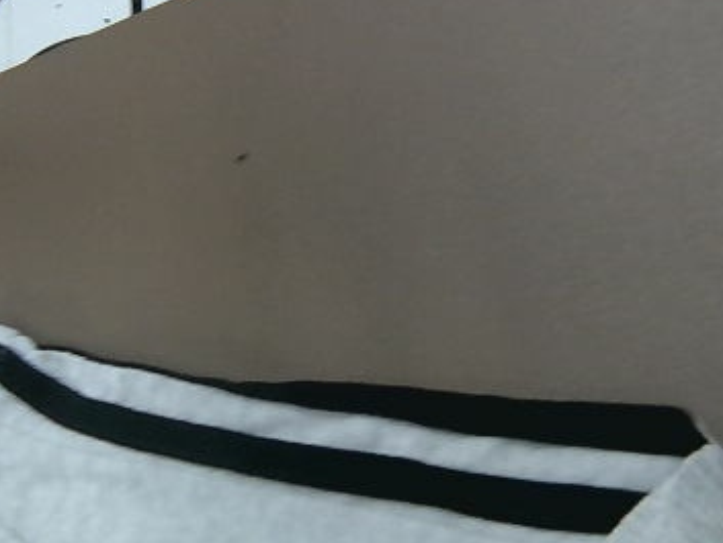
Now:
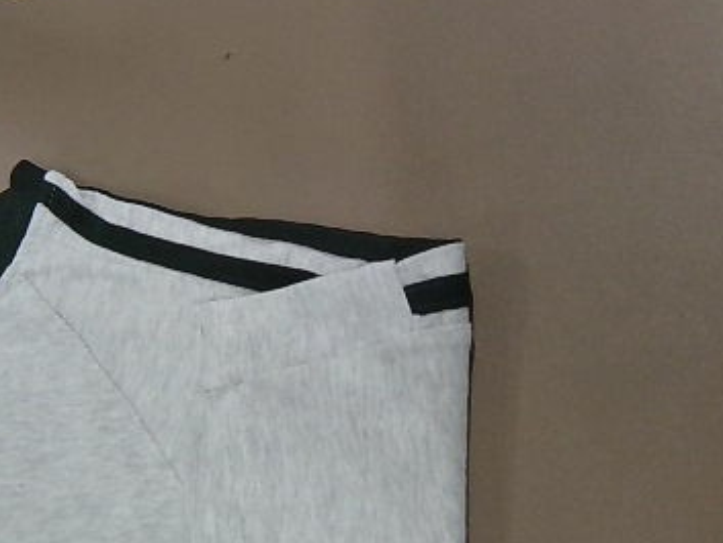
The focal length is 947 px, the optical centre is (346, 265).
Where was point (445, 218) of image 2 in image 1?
[611, 366]
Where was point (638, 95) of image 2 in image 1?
out of view
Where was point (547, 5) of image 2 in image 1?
[709, 64]
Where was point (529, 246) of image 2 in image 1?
out of view
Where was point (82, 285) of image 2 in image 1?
[52, 491]
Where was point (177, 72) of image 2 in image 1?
[172, 182]
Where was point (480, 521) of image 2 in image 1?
out of view
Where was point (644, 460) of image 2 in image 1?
out of view
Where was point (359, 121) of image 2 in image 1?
[453, 235]
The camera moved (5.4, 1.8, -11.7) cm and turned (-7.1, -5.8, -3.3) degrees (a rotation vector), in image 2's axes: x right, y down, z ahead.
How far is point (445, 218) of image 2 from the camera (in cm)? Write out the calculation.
In image 1: (611, 366)
Lens distortion: small
Corrected for the turn = (611, 366) rotated by (7.1, 5.8, 3.3) degrees = (713, 268)
Parallax in x = 713 - 445 = 268 px
Pixels from centre = 713 - 346 = 367 px
Depth = (focal length * move right - pixels from centre * move ahead) / parallax = (947 * 5.4 - 367 * (-11.7)) / 268 = (5113.8 - (-4293.9)) / 268 = 9407.7 / 268 = 35.1 cm
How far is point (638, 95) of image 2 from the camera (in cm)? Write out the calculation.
In image 1: out of view, so can't triangulate
Depth by eye: about 33.3 cm
